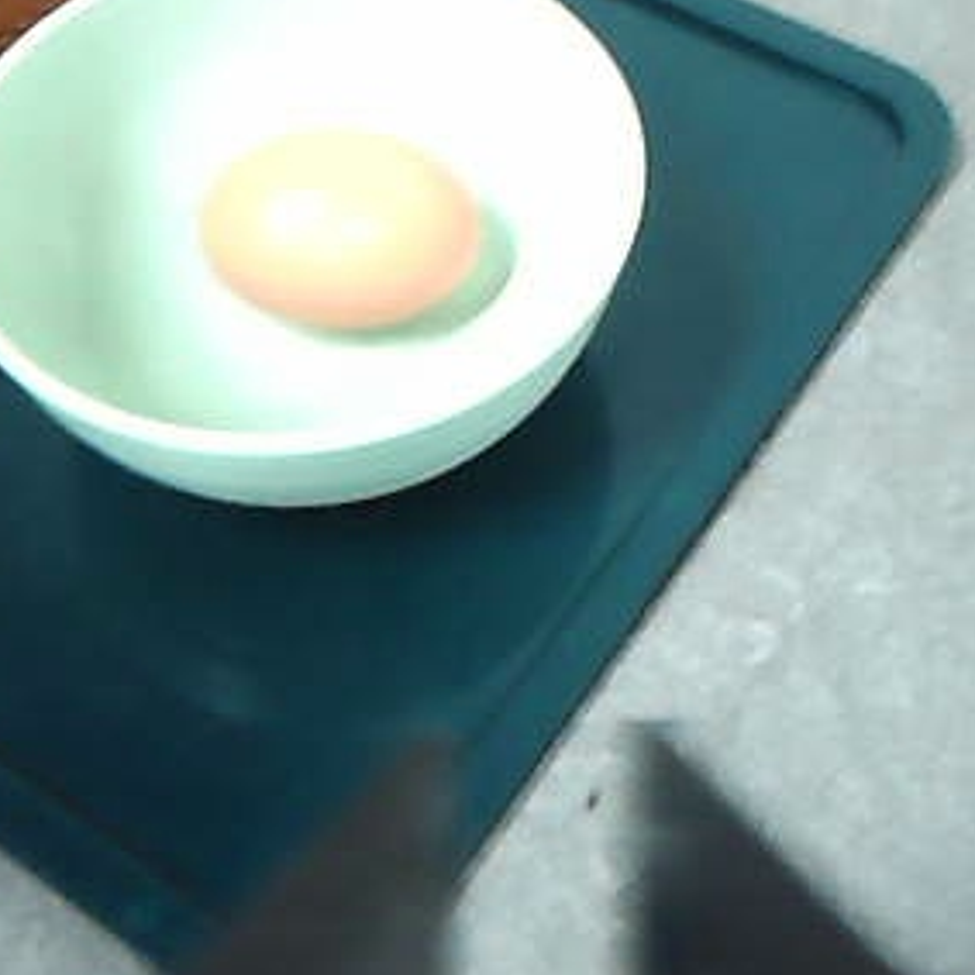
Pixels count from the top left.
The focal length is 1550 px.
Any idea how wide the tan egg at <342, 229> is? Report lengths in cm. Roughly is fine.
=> 6
